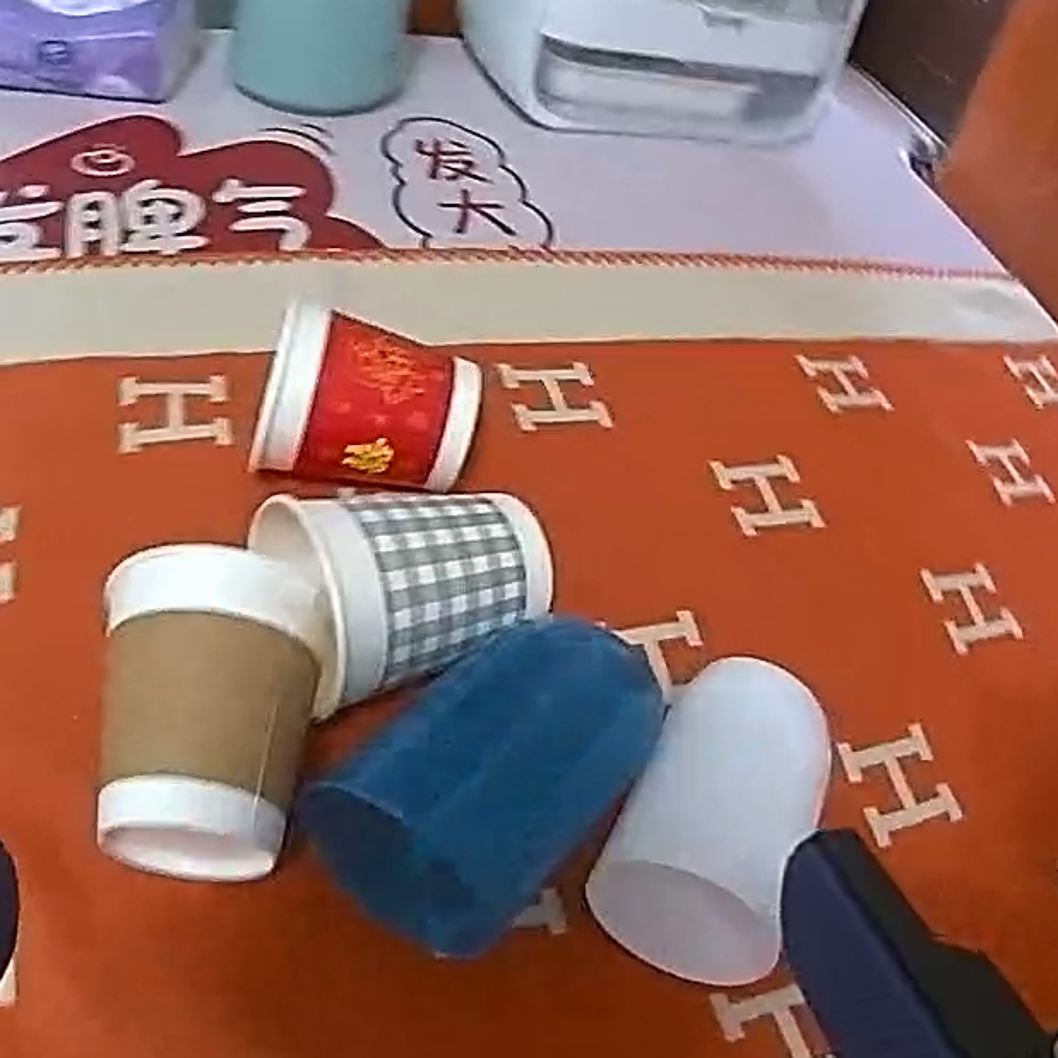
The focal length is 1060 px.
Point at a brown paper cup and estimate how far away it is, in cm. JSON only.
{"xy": [216, 637], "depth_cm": 30.2}
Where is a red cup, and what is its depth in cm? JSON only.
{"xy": [367, 404], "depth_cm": 39.0}
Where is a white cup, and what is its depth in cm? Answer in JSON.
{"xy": [701, 846], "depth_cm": 28.3}
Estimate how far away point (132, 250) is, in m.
0.515
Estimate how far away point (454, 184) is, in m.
0.604
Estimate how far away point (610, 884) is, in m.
0.297
